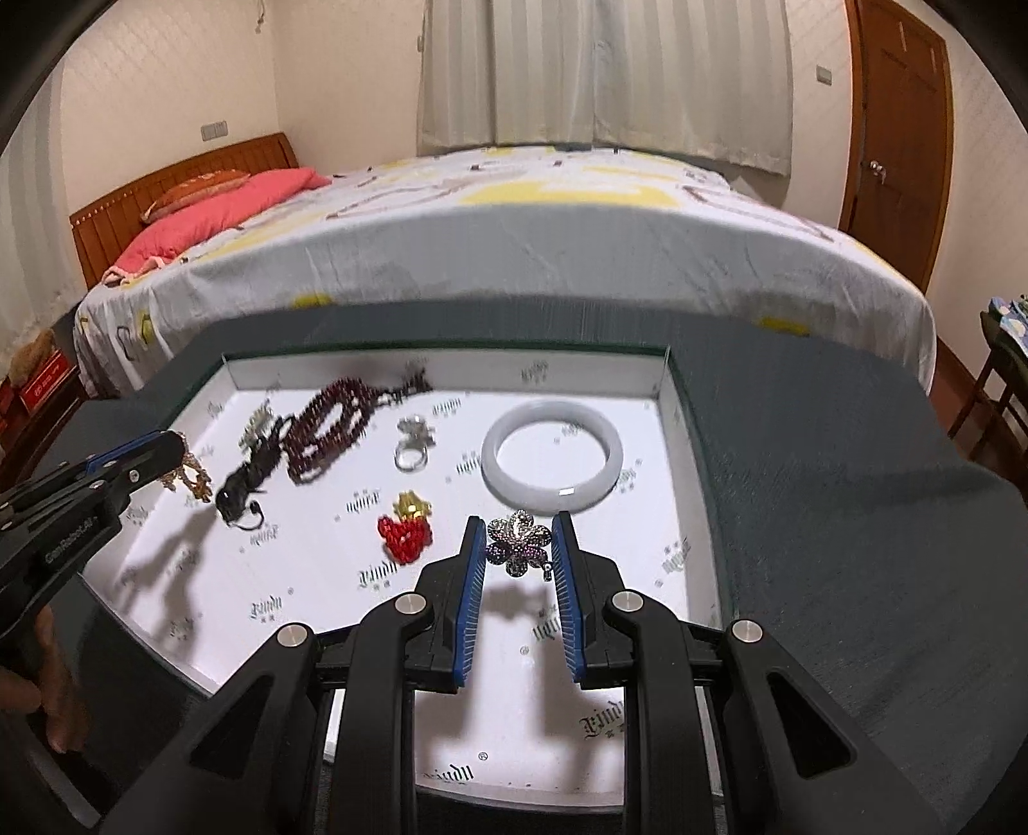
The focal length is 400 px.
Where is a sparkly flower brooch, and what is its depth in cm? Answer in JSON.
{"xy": [519, 543], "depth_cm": 12.6}
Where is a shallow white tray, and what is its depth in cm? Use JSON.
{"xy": [672, 412], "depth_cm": 18.9}
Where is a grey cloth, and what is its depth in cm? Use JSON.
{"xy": [836, 514], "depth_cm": 14.9}
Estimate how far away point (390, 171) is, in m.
1.078
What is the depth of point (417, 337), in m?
0.332
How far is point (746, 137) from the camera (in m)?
1.078
